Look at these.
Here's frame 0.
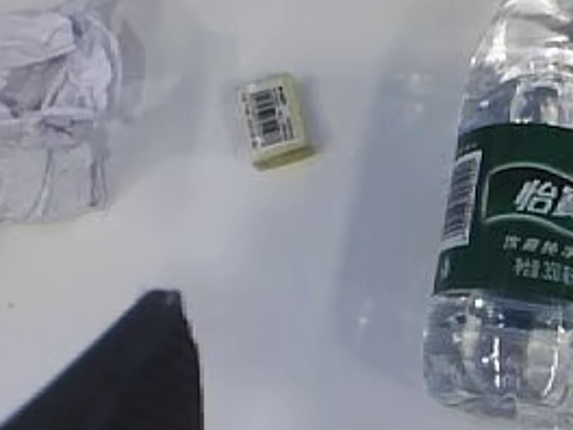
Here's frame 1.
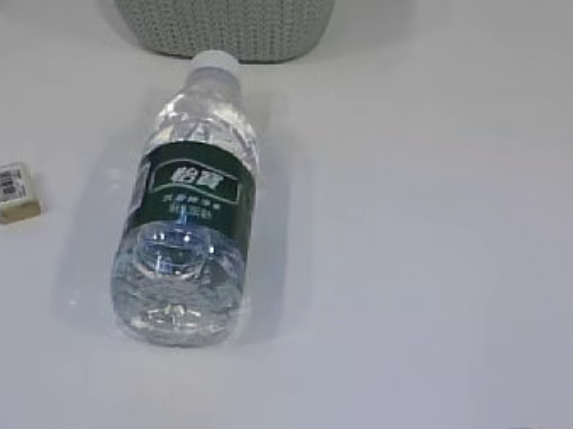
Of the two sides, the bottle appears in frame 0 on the right.
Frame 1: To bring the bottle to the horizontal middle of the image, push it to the right.
